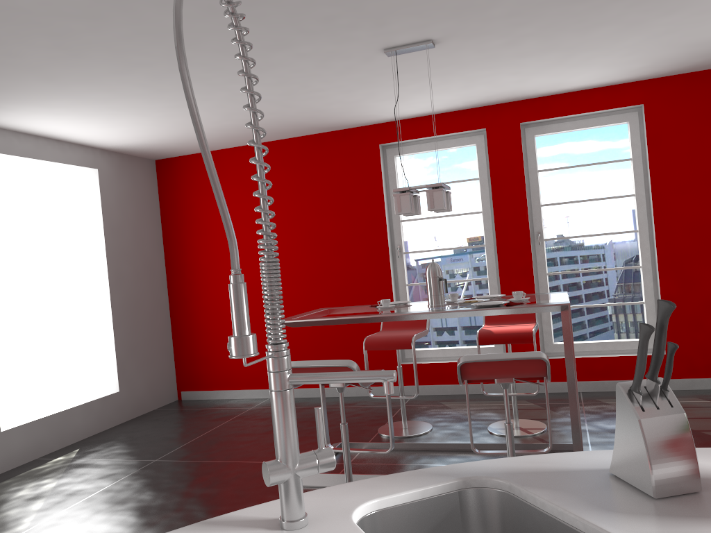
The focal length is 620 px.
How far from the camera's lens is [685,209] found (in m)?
5.07

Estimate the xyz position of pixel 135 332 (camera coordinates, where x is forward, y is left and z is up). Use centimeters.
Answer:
(609, 217, -66)

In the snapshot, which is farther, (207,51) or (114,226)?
(114,226)

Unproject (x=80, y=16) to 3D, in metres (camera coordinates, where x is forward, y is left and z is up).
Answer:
(2.93, 1.31, 1.19)

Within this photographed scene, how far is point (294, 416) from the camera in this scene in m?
1.04

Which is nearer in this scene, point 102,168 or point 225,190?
point 102,168

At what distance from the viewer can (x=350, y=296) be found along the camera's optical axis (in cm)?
600

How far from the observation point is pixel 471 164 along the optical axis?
5.72 meters

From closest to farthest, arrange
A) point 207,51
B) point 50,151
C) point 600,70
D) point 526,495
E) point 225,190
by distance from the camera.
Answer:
point 526,495 → point 207,51 → point 600,70 → point 50,151 → point 225,190

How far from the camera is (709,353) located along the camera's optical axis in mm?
5056

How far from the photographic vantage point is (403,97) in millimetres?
4977

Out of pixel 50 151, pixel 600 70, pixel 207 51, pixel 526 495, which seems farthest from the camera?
pixel 50 151

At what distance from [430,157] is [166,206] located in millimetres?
2863

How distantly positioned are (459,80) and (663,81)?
1821 mm

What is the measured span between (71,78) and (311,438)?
9.79 ft

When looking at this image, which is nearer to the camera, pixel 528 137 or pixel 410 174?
pixel 528 137

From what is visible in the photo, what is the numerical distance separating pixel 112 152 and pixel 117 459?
9.70ft

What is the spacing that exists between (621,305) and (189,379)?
14.3 ft

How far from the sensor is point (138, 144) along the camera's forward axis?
578 centimetres

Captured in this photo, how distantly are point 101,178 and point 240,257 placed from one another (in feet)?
5.00

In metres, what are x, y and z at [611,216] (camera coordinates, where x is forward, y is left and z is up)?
(5.36, -2.23, 0.44)

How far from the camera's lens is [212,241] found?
6.45 metres

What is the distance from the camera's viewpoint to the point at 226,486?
12.5ft
